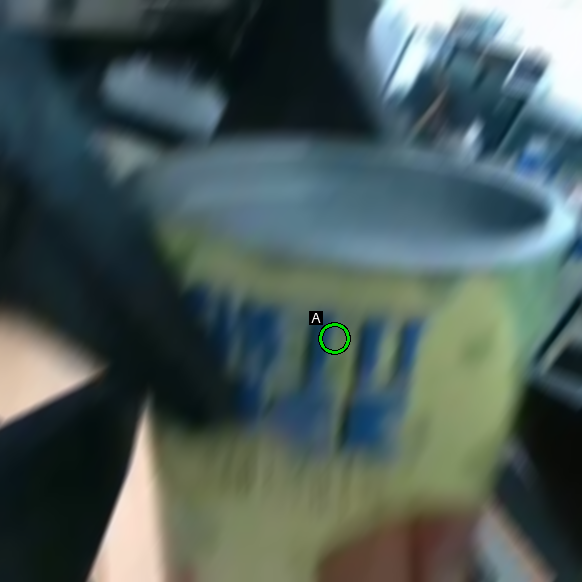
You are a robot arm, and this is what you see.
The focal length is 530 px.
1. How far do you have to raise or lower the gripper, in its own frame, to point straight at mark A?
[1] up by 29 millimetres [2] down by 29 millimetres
1
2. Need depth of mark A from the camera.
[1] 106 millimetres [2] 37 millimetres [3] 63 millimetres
3
